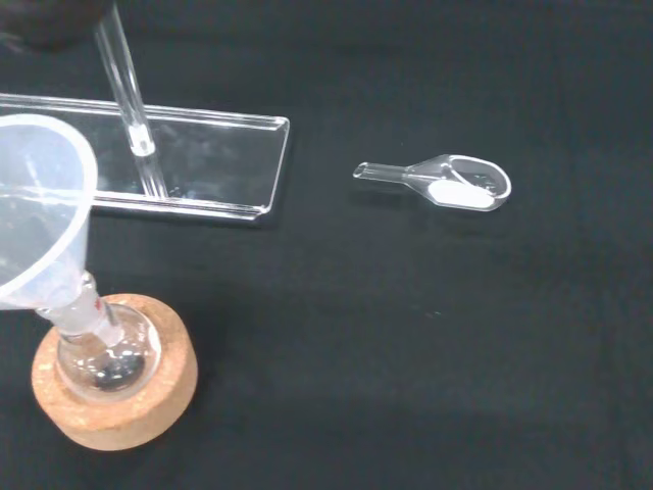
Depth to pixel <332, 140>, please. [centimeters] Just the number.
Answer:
47.2
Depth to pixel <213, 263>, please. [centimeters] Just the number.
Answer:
40.0
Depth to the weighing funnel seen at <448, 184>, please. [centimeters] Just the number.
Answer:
42.6
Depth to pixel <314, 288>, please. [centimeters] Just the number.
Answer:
38.9
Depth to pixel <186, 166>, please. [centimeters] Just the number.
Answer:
44.9
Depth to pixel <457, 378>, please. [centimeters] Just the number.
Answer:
35.3
